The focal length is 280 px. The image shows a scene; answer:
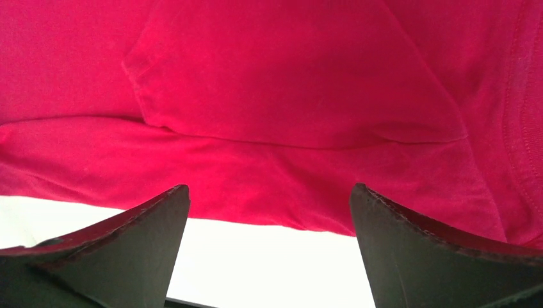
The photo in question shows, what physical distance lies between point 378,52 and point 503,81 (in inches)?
2.40

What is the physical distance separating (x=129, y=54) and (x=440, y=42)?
21.1 cm

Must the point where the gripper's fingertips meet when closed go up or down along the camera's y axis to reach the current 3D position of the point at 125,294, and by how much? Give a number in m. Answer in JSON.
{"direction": "down", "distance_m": 0.026}

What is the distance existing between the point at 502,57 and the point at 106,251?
180 millimetres

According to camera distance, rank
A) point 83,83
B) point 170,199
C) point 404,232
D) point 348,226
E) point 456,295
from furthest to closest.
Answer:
point 83,83
point 348,226
point 170,199
point 404,232
point 456,295

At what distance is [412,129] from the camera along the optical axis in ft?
0.51

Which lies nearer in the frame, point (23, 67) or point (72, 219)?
point (23, 67)

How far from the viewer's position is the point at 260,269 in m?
0.26

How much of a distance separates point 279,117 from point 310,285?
0.503 feet

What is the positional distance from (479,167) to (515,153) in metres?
0.02

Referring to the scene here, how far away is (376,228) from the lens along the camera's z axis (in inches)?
4.35

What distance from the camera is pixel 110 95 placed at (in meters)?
0.24

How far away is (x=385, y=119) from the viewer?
0.525 ft

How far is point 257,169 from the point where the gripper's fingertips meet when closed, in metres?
0.06

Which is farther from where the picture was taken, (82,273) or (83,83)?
(83,83)

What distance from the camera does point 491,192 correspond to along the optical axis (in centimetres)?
15.4

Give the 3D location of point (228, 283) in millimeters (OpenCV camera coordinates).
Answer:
(-40, 134, 283)

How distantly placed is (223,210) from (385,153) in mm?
141

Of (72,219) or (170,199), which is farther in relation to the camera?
(72,219)

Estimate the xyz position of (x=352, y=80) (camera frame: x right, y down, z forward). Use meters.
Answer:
(0.049, -0.042, 0.159)

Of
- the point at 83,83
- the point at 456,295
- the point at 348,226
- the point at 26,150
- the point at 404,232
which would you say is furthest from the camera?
the point at 26,150

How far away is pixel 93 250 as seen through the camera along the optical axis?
69 millimetres

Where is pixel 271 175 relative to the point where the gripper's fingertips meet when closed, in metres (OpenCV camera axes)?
(0.004, -0.001, 0.057)

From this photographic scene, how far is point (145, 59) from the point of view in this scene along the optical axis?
0.693 feet

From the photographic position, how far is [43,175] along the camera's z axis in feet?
1.07

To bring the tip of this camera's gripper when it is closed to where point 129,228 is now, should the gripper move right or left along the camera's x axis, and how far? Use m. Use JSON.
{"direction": "left", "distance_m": 0.042}

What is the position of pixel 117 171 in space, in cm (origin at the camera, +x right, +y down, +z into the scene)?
(-15.1, 1.9, 27.8)
